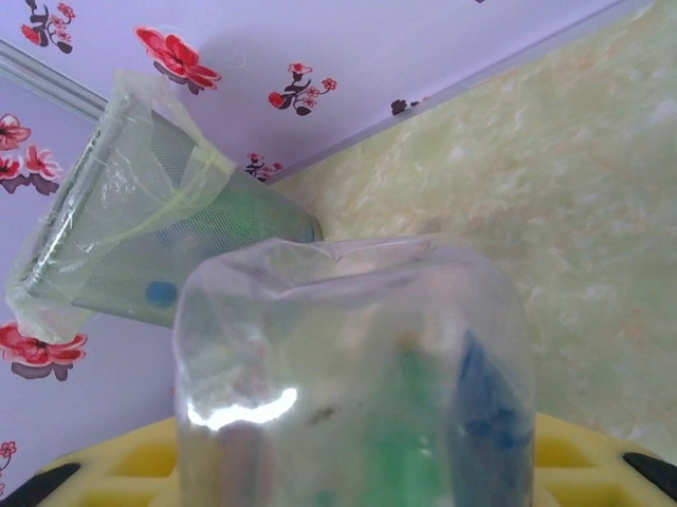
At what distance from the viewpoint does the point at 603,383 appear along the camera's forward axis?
270 mm

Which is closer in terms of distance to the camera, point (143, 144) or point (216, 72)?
point (143, 144)

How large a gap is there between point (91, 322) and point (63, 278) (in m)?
0.32

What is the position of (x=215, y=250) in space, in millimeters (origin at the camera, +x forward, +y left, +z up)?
(448, 137, 4)

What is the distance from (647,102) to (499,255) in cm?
16.2

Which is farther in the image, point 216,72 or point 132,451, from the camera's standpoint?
point 216,72

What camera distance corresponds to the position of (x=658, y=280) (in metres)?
0.27

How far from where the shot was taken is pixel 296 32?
1.626 ft

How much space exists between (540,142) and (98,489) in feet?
1.34

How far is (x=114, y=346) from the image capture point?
664 millimetres

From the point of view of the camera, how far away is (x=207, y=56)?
0.56 m

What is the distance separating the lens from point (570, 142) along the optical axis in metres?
0.35

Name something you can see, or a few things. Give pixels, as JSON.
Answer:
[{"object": "crumpled bottle", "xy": [349, 370]}]

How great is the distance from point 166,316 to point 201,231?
12.0cm

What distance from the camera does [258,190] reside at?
1.673ft

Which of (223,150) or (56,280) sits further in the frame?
(223,150)

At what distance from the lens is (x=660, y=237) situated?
0.914 ft

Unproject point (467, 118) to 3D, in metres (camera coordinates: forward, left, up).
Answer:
(0.456, -0.140, 0.151)
